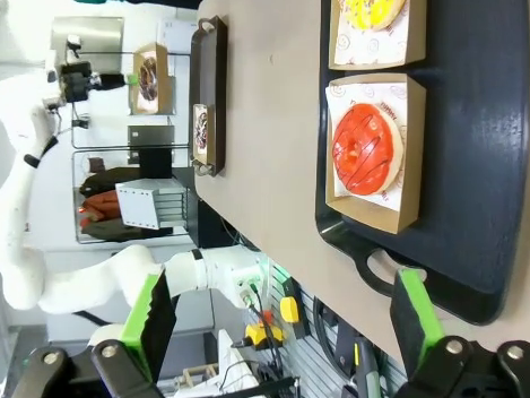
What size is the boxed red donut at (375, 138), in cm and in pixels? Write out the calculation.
Real size ≈ 15.2 cm
Edges: (375, 74), (375, 227)
Apparent size = 227 - 74 = 153 px
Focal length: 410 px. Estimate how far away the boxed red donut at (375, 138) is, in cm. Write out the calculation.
Depth = focal length · real size / apparent size = 410 · 15.2 / 153 = 40.7 cm
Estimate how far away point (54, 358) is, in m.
0.088
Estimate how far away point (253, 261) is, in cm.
113.5
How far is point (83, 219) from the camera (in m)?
3.964
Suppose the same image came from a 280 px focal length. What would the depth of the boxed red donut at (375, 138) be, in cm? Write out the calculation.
Depth = focal length · real size / apparent size = 280 · 15.2 / 153 = 27.8 cm
